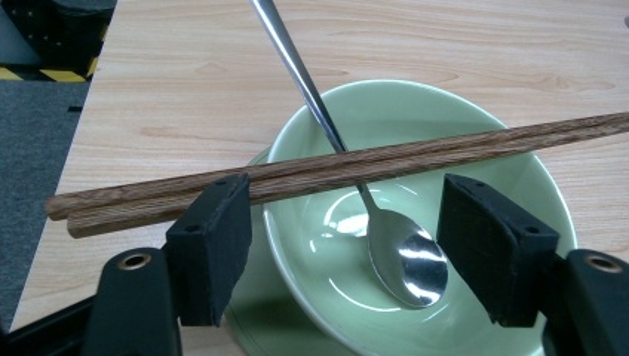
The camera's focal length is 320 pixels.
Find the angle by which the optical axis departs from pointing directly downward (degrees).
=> 32°
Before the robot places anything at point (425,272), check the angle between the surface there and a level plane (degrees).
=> 32°
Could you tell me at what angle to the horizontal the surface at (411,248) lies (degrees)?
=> 10°
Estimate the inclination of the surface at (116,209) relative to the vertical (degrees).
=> 79°
